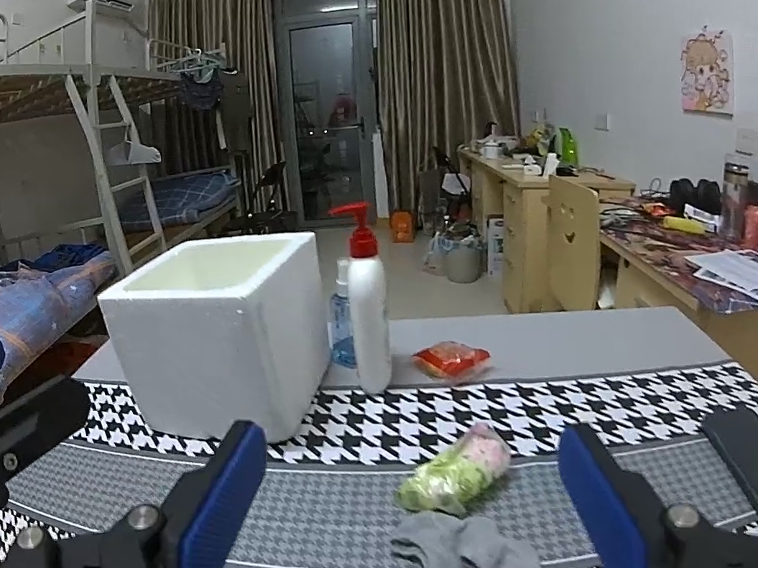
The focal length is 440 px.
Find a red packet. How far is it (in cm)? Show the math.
Pixel: (452, 360)
Edge pixels: (413, 358), (488, 363)
Span in pixels = sqrt((488 - 413)^2 + (363 - 358)^2) = 75 px
Actual span ≈ 8.6 cm
Distance from the camera = focal length * actual span / span in pixels = 440 * 8.6 / 75 = 50.5 cm
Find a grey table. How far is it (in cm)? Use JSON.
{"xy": [590, 337], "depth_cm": 55.6}
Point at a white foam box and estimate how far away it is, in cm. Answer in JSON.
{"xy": [217, 337], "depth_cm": 33.7}
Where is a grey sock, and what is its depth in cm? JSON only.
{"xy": [479, 559], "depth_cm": 22.9}
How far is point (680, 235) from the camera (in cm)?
99.7
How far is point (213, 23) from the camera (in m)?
3.052
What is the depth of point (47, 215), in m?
2.148
